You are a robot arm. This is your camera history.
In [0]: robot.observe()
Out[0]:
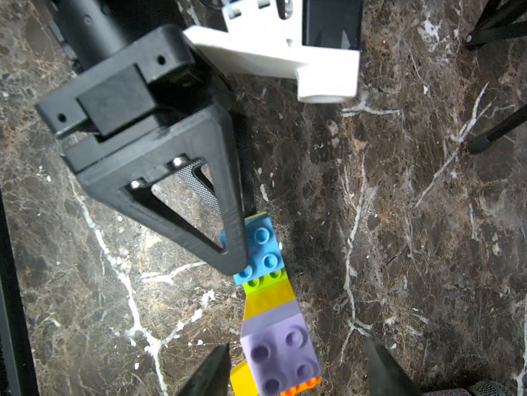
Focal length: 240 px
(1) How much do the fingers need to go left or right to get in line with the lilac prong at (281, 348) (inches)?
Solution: Left 0.3 in
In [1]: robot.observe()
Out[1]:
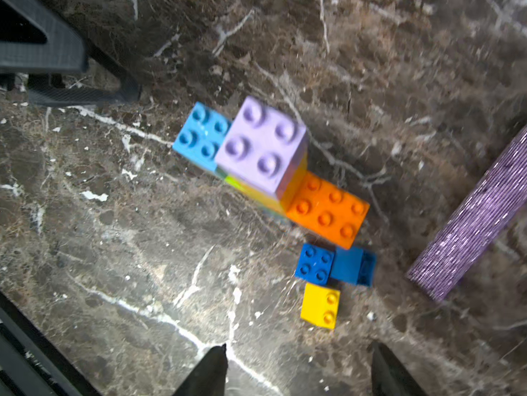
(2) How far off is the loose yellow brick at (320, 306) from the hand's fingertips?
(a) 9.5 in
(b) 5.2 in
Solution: (b) 5.2 in
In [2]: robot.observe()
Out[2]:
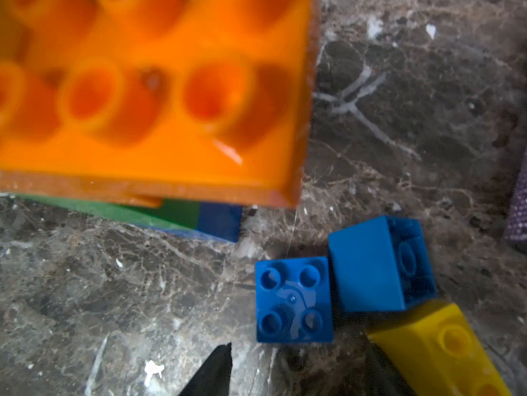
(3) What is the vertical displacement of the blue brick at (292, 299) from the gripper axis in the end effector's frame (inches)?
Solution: Up 0.6 in
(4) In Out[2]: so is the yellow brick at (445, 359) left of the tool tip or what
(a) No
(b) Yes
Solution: (a) No
